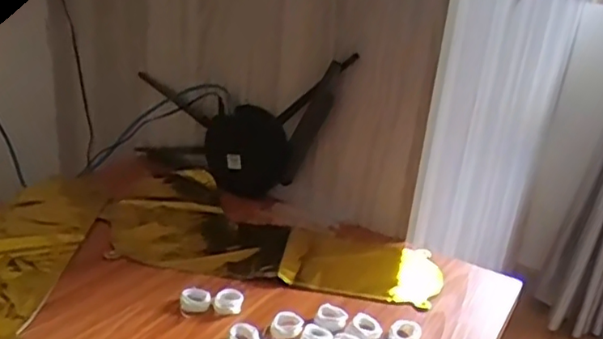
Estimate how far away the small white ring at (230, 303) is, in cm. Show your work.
Endpoints: (213, 301), (243, 301)
Actual span ≈ 2.8 cm
Apparent span = 243 - 213 = 30 px
Focal length ≈ 610 px
Depth = focal length · actual span / apparent span = 610 · 2.8 / 30 = 56.9 cm
